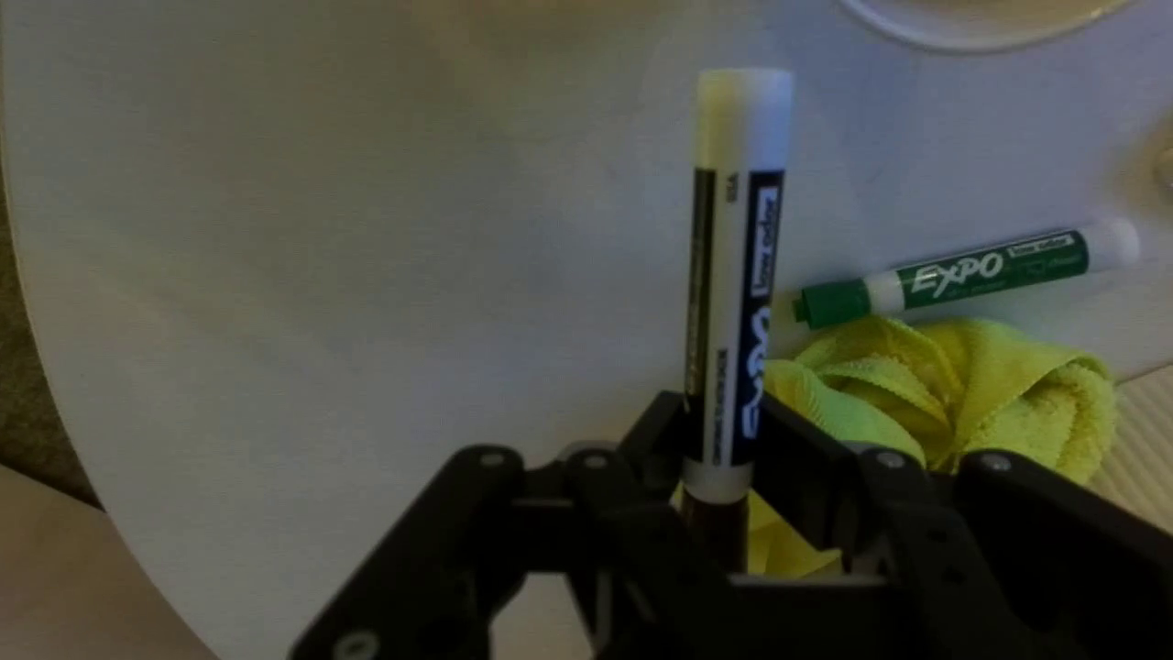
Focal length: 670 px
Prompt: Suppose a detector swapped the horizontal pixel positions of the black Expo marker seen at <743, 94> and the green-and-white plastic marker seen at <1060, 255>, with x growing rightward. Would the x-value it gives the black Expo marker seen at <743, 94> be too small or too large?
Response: too large

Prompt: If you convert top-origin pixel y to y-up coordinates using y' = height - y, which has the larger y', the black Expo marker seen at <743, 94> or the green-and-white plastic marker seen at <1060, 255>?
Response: the black Expo marker

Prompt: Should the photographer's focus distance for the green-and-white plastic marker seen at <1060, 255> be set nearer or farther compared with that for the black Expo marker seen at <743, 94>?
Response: farther

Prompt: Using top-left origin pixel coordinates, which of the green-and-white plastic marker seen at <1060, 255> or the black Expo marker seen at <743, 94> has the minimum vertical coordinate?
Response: the black Expo marker

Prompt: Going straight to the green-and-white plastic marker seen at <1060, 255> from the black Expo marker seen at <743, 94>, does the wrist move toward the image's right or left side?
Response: right

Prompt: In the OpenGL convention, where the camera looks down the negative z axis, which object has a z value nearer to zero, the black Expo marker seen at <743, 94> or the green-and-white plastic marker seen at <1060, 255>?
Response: the black Expo marker

